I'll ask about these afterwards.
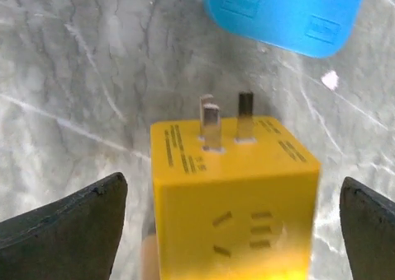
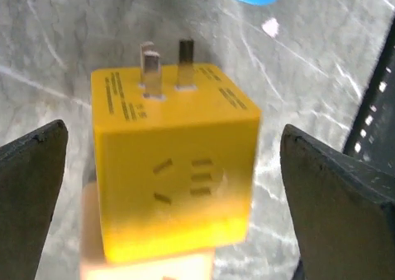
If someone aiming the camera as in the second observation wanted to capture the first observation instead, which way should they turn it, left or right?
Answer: Left.
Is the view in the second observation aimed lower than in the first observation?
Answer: Yes.
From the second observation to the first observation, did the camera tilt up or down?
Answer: Up.
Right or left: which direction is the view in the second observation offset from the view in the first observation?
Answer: Right.
